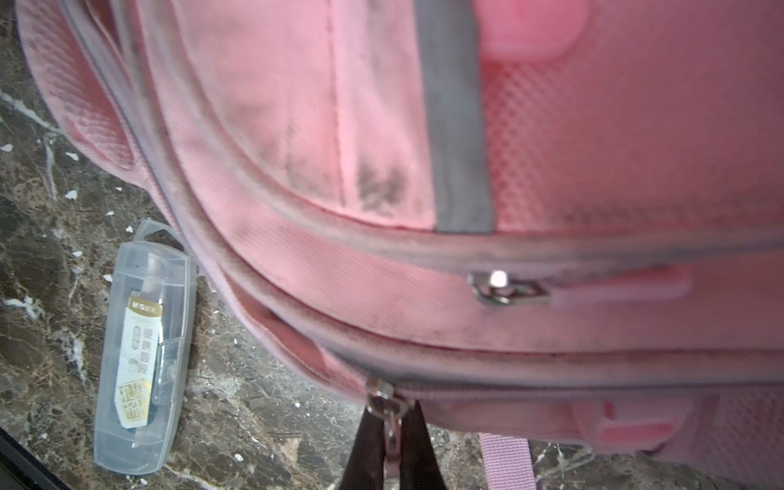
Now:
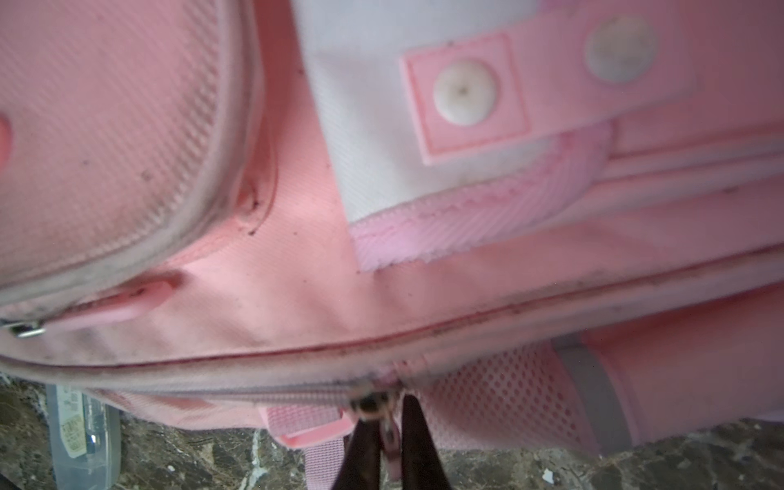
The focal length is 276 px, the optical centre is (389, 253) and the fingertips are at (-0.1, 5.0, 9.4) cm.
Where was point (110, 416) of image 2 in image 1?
[178, 386]
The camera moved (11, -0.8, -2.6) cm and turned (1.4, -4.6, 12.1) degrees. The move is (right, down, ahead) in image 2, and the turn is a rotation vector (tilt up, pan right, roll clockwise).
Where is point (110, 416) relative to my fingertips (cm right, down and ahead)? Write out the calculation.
Match in image 1: (178, 386)
Lens distortion: small
Without the rotation = (178, 386) rotated by (-1.4, 4.6, -12.1) degrees = (240, 425)
Parallax in x = 240 - 110 = 130 px
Pixels from centre = 240 - 389 = -149 px
Depth = (focal length * move right - pixels from centre * move ahead) / parallax = (276 * 11 - (-149) * (-2.6)) / 130 = (3036 - 387.4) / 130 = 2648.6 / 130 = 20.4 cm
Right of the camera: about -20.8 cm
Down from the camera: about 11.3 cm
From the fingertips = (right, down, depth) - fingertips = (-20.8, 11.3, 20.4) - (-0.1, 5.0, 9.4) = (-20.7, 6.3, 11.0) cm
Between the fingers? no
